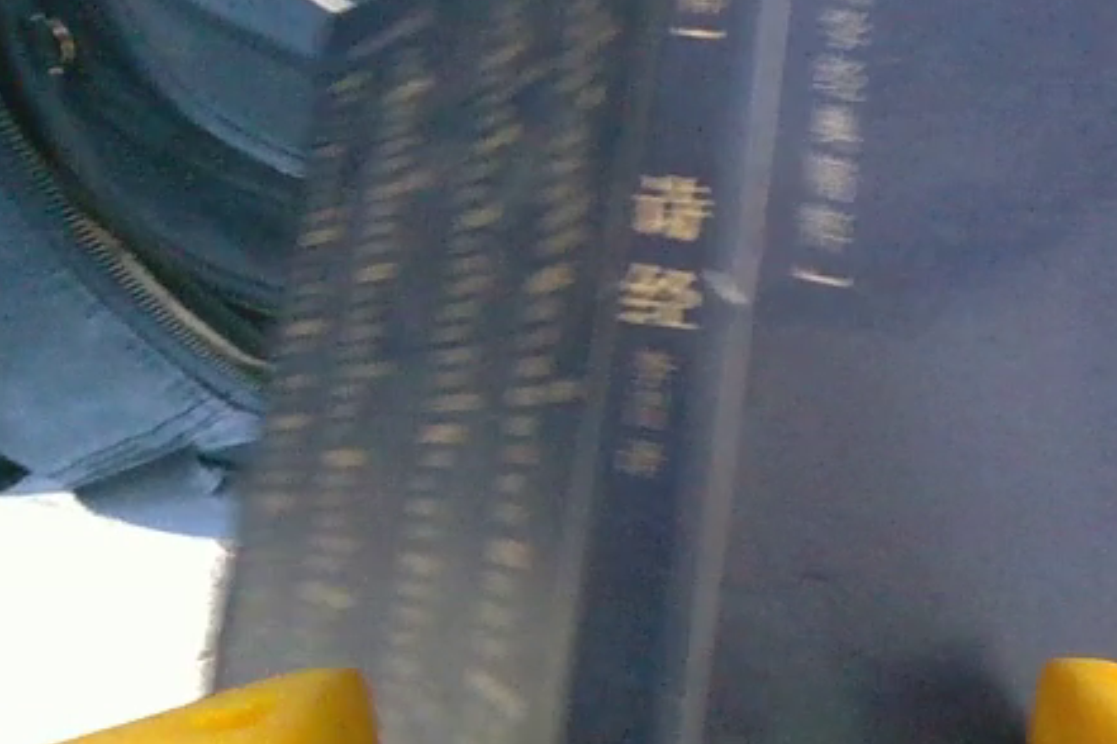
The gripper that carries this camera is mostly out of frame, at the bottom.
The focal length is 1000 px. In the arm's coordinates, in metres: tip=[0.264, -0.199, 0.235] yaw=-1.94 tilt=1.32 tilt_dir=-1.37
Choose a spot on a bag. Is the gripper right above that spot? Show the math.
Bag: at (94, 29)
Going straight down, the gripper lands at: (697, 719)
Gap right in the picture ≈ 0.066 m (as if seen from straight overhead; perspective puts the point's pixel left of the landing spot)
Gap up in the picture ≈ 0.118 m
Picture right, in the arm's axes = (cos(yaw), sin(yaw)) = (cos(-1.94), sin(-1.94)) = (-0.361, -0.933)
Picture up, in the arm's axes = (-sin(yaw), cos(yaw)) = (0.933, -0.361)
Move = gap right · picture right + gap up · picture up = 0.066 · (-0.361, -0.933) + 0.118 · (0.933, -0.361) = (0.086, -0.104) m
Target = tip + move = (0.264, -0.199) + (0.086, -0.104) = (0.350, -0.303) m
Distance to move = √(0.086² + (-0.104)²) = 0.135 m
Lined up (within 0.02 m)? 0.135 ≥ 0.02, so no
